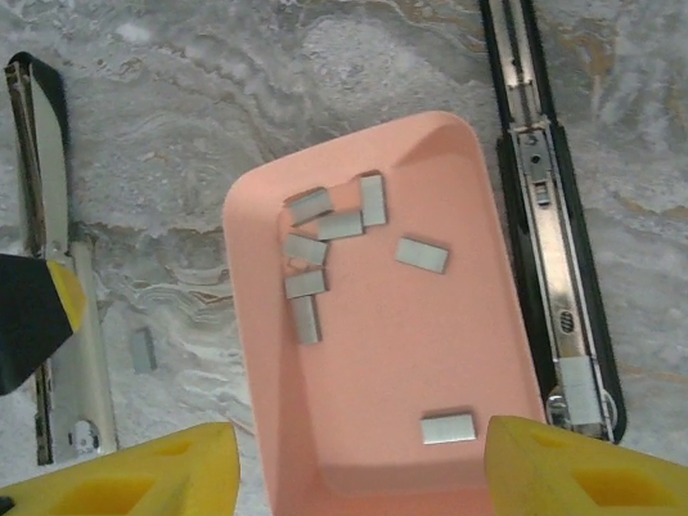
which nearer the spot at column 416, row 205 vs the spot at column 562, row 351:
spot at column 562, row 351
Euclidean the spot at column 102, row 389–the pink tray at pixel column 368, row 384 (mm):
188
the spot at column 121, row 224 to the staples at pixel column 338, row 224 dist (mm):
162
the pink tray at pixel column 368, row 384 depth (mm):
264
